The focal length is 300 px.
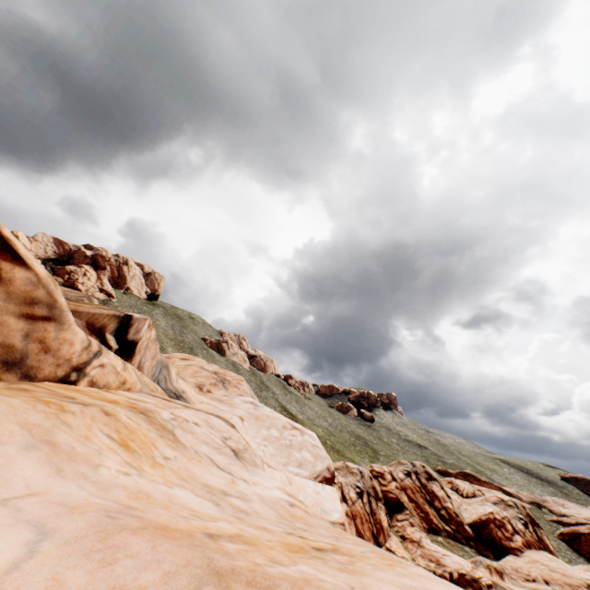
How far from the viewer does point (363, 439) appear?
75375 millimetres

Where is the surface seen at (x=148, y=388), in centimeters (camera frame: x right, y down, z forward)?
(-519, 332, 1047)

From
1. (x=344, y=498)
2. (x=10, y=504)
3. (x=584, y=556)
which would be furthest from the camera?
(x=584, y=556)

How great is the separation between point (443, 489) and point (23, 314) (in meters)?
60.8

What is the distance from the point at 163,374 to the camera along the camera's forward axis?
15.1 meters

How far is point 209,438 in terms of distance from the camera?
745cm

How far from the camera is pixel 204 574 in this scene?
241cm

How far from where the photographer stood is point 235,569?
8.37ft

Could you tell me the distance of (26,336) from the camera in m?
6.23

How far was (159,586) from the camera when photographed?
219 centimetres

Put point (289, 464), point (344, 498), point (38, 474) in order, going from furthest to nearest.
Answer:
1. point (344, 498)
2. point (289, 464)
3. point (38, 474)

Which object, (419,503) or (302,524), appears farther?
(419,503)

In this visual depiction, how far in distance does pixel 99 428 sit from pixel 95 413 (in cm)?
51

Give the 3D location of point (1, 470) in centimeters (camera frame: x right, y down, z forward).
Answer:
(-325, 194, 326)

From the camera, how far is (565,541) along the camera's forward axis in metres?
51.8

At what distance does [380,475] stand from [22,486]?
55179 millimetres

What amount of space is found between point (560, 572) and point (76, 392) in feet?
197

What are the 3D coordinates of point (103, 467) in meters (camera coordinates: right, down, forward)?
(-2.74, 2.48, 4.23)

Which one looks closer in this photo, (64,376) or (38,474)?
(38,474)

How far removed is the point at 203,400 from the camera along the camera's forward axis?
1961 centimetres

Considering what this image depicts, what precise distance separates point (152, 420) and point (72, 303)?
714 centimetres

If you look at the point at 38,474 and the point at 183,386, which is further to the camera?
the point at 183,386

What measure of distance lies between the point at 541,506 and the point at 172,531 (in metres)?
93.9
